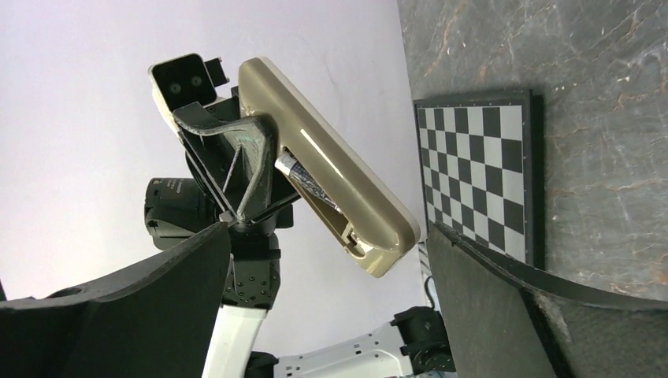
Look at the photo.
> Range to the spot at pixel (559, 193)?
Maybe 33.9 cm.
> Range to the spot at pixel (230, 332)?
Maybe 38.7 cm.
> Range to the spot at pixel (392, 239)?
Maybe 14.3 cm.
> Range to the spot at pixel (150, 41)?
Maybe 70.0 cm.
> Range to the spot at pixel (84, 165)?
Maybe 71.6 cm.
